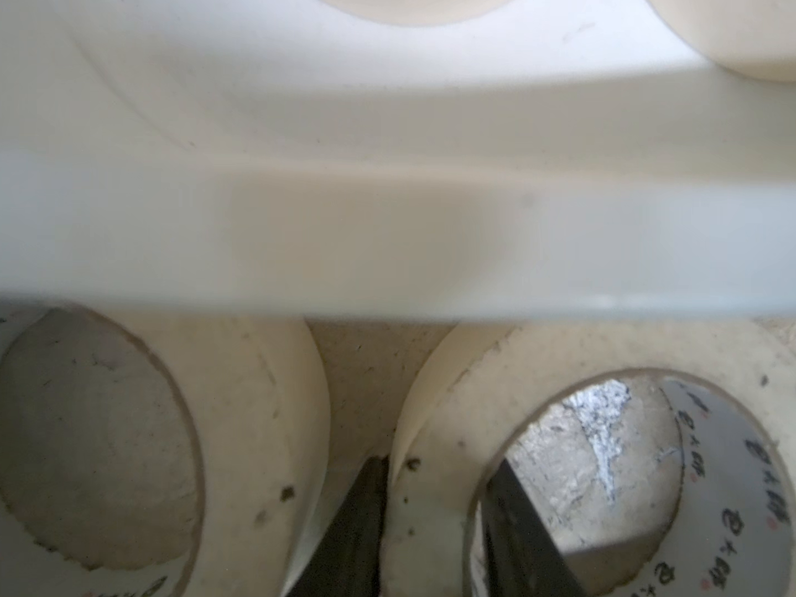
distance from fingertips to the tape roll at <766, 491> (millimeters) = 81
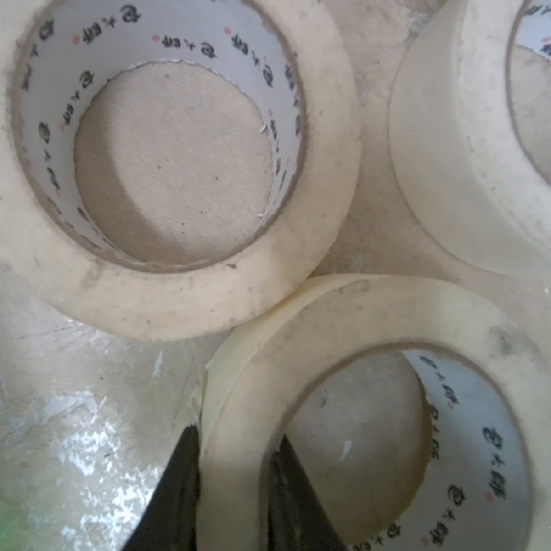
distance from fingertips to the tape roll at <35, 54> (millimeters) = 120
